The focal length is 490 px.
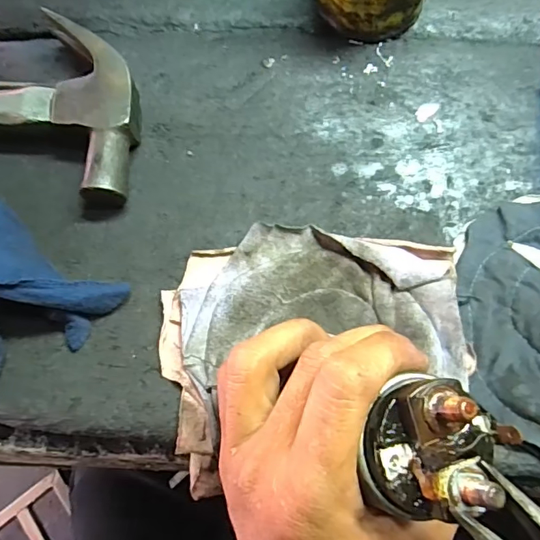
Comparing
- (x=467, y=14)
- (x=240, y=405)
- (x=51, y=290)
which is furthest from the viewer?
(x=467, y=14)

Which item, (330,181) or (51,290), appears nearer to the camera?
(51,290)

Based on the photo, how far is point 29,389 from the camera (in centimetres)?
27.4

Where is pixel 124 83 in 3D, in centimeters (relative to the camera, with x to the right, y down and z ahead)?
(-9.2, -11.8, 31.2)

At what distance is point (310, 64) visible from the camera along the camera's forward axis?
336 millimetres

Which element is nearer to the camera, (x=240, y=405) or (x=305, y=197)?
(x=240, y=405)

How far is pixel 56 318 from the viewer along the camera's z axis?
11.00 inches

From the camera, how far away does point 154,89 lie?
34.0 centimetres

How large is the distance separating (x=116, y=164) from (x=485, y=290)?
0.754 feet

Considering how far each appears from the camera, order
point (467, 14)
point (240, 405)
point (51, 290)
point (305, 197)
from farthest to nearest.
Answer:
point (467, 14)
point (305, 197)
point (51, 290)
point (240, 405)

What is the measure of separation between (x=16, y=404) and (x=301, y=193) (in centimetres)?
20.5

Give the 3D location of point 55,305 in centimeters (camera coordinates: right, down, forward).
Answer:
(-11.8, 1.9, 27.0)

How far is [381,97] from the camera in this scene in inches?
12.81

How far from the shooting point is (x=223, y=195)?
314 mm

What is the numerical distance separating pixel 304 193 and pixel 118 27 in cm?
19.3

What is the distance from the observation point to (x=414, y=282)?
0.265 metres

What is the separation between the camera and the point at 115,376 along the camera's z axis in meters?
0.273

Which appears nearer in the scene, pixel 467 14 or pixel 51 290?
pixel 51 290

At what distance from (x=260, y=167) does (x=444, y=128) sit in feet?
0.406

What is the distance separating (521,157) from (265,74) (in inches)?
6.98

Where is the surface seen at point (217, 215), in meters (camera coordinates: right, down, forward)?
(-0.033, -0.034, 0.309)

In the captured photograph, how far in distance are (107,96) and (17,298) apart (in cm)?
13.7

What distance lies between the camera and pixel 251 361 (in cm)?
19.2
